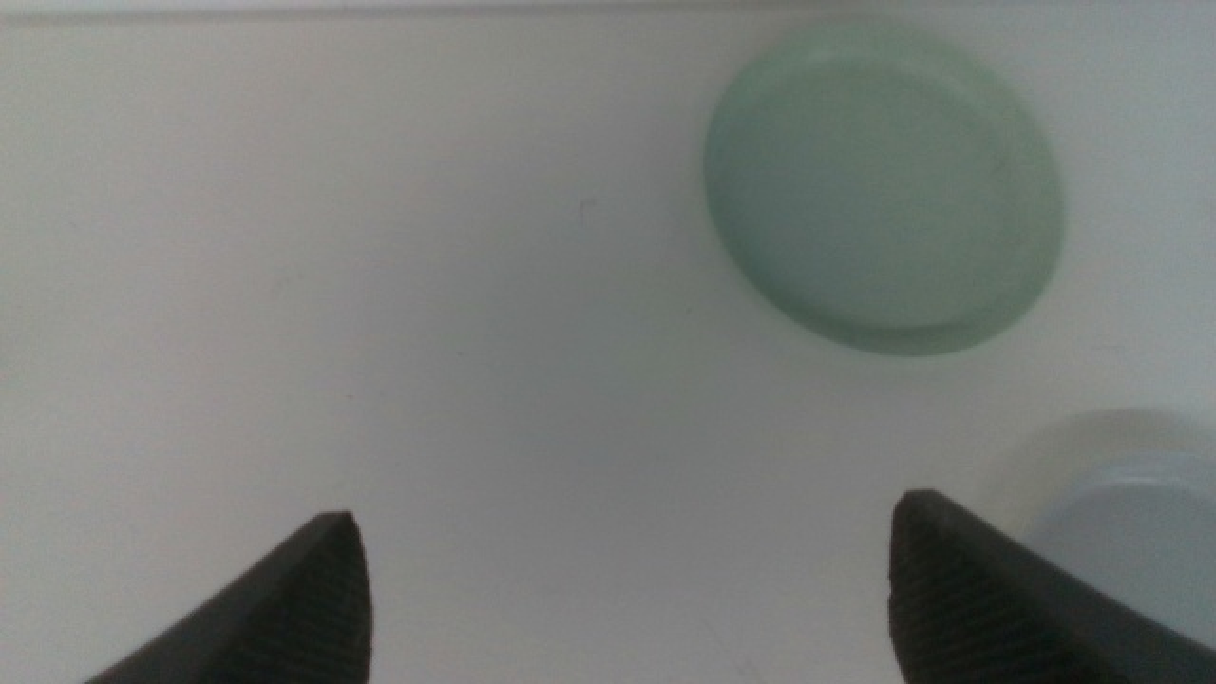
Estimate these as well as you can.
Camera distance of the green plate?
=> Approximately 45.5cm
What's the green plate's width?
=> Approximately 19.3cm
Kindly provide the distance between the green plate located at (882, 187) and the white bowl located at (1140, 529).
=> Approximately 20.8cm
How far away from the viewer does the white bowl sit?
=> Approximately 41.4cm
